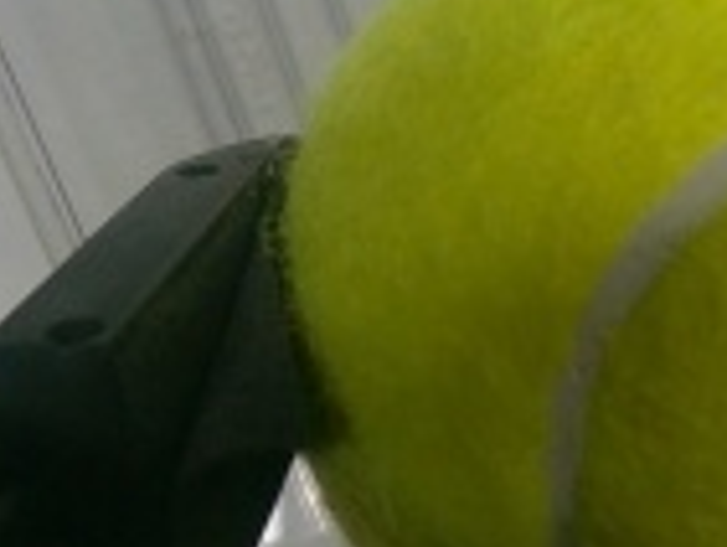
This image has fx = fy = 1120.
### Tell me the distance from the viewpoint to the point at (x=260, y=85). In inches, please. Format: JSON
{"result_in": 7.4}

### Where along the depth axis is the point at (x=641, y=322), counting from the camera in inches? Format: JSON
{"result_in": 2.3}

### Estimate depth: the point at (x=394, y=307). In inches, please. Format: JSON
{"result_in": 2.7}

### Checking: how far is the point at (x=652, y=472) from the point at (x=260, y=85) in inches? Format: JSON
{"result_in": 5.4}

